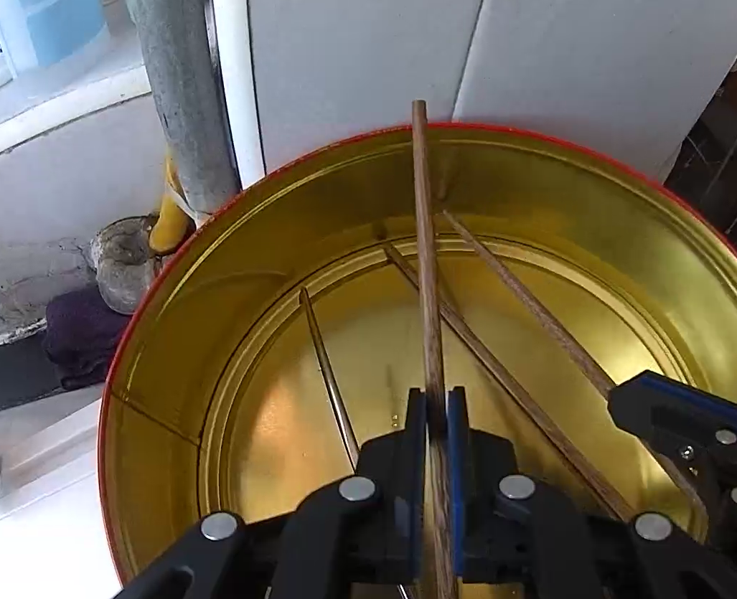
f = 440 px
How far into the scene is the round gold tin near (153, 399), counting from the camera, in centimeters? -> 14.7 centimeters.
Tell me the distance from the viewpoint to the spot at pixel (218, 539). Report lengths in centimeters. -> 6.7 centimeters.
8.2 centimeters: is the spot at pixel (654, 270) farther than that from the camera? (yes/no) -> Yes.
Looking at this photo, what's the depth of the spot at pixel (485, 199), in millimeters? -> 220 millimeters.
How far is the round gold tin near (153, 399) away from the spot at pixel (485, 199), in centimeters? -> 18.2 centimeters.
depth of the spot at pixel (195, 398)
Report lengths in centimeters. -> 18.4 centimeters.
